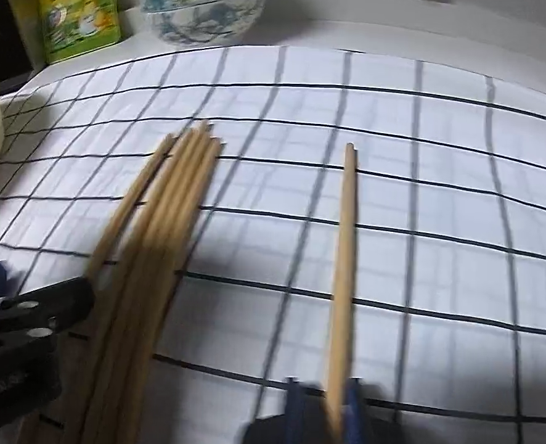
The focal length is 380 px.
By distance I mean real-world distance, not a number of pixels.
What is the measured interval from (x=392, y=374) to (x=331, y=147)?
0.132 m

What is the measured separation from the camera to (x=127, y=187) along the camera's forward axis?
0.206 m

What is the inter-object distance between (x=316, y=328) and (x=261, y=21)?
0.377 meters

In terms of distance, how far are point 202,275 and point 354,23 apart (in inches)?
13.69

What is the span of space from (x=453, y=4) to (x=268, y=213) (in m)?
0.339

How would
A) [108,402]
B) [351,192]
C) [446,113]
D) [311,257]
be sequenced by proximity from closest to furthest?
[108,402] → [311,257] → [351,192] → [446,113]

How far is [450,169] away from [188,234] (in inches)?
5.56

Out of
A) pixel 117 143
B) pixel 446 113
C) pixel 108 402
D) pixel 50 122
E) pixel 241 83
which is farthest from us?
pixel 50 122

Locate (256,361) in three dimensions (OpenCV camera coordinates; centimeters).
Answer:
(-0.7, 5.0, 13.0)

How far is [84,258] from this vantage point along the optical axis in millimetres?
174

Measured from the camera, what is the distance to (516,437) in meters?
0.096

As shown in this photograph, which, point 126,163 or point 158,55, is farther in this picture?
point 158,55

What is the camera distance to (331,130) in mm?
221

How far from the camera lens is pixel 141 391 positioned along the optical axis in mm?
123

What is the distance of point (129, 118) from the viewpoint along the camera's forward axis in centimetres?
26.2

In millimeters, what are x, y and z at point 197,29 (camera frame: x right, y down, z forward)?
(-70, -172, 301)

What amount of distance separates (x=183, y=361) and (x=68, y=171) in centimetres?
17.0

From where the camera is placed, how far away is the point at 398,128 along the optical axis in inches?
8.62

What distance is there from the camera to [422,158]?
199 mm

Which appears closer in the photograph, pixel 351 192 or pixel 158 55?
pixel 351 192

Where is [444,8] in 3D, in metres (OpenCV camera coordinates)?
(0.169, -0.243, 0.334)

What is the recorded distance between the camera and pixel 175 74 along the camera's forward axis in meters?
0.282

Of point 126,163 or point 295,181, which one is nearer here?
point 295,181
